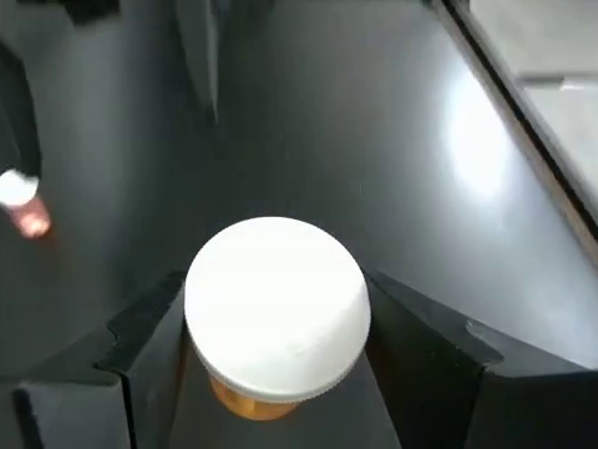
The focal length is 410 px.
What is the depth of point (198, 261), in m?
0.097
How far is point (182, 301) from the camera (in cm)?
9.1
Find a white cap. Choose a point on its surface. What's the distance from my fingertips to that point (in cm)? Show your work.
Where the fingertips would meet: at (282, 289), depth ~ 10.9 cm
White cap: at (277, 301), depth ~ 9.2 cm
Forward = object depth - fingertip depth = 9.2 - 10.9 = -1.7 cm
Right of the fingertips ~ -0.3 cm
Down from the fingertips ~ 0.0 cm
Straight-line distance = sqrt(forward**2 + right**2 + down**2) = sqrt((-1.7)**2 + (-0.3)**2 + 0.0**2) = 1.7 cm
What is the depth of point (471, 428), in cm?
6.1
